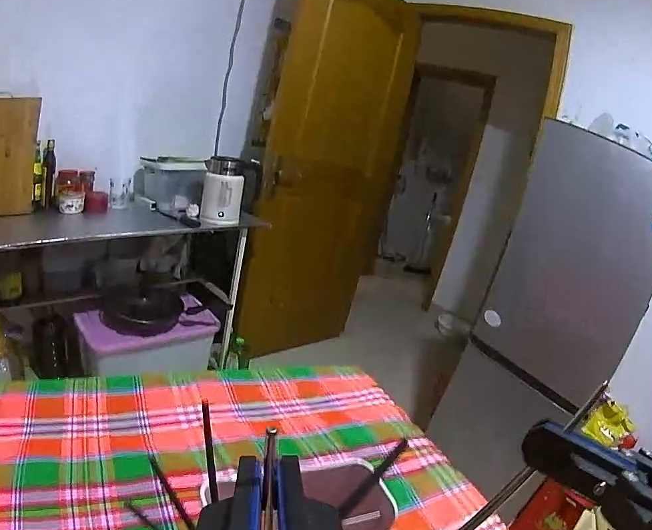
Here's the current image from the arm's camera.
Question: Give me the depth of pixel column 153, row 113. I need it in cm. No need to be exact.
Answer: 152 centimeters.

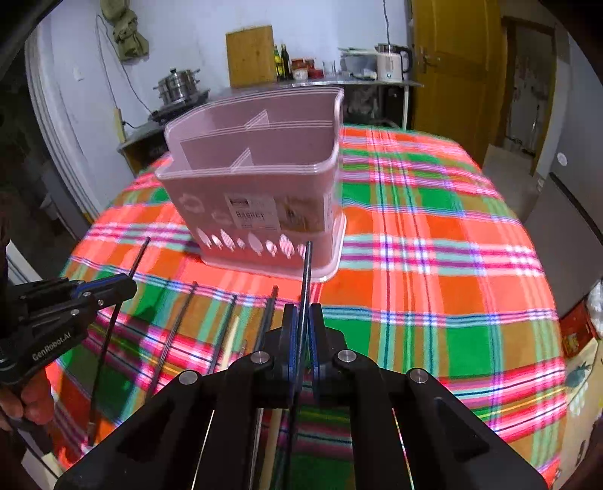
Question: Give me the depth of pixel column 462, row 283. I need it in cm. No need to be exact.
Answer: 17 centimeters.

